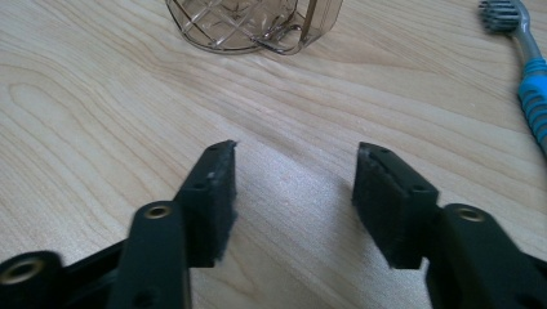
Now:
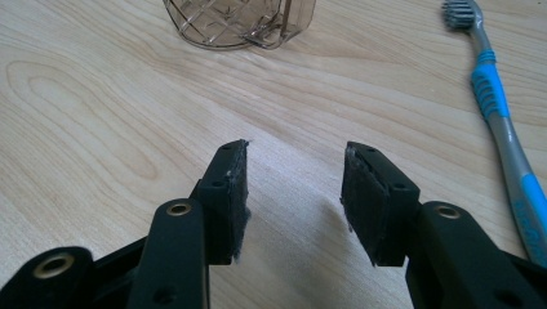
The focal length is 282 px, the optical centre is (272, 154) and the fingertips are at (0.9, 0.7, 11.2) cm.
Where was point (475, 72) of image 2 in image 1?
[523, 84]
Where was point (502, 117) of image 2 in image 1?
out of view
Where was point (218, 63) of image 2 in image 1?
[226, 69]
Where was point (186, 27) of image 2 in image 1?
[189, 27]
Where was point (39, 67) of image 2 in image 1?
[21, 72]
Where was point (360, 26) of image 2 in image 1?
[386, 27]
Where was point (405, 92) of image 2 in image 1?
[442, 106]
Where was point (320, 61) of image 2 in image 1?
[342, 68]
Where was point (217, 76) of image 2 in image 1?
[225, 85]
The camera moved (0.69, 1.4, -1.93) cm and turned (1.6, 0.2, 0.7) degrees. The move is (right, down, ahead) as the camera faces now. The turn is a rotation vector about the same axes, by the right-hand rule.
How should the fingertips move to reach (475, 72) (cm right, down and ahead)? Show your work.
Same point in image 1: (523, 84)
Lens distortion: small
Corrected for the turn = (523, 84) rotated by (-1.6, -0.2, -0.7) degrees = (519, 89)
Parallax in x = 519 − 475 = 44 px
Pixels from centre = 519 − 272 = 247 px
Depth = (focal length × move right − pixels from centre × move ahead) ÷ parallax = (282 × 0.69 − 247 × (-1.93)) ÷ 44 = (194.58 − (-476.71)) ÷ 44 = 671.29 ÷ 44 = 15.3 cm
Right of the camera = (x − centre x) × depth ÷ focal length = (475 − 272) × 15.3 ÷ 282 = 11.0 cm
Down from the camera = (y − centre y) × depth ÷ focal length = (72 − 154) × 15.3 ÷ 282 = -4.4 cm
From the fingertips = (right, down, depth) − fingertips = (11.0, -4.4, 15.3) − (0.9, 0.7, 11.2) = (10.1, -5.1, 4.1) cm
Between the fingers? no
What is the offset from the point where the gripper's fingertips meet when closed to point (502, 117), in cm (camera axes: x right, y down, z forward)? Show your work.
Same point in image 1: out of view, so can't triangulate
Estimated depth ≈ 13.0 cm
Right of the camera = (x − centre x) × depth ÷ focal length = (502 − 272) × 13.0 ÷ 282 = 10.6 cm
Down from the camera = (y − centre y) × depth ÷ focal length = (117 − 154) × 13.0 ÷ 282 = -1.7 cm
From the fingertips = (right, down, depth) − fingertips = (10.6, -1.7, 13.0) − (0.9, 0.7, 11.2) = (9.7, -2.4, 1.8) cm
Between the fingers? no
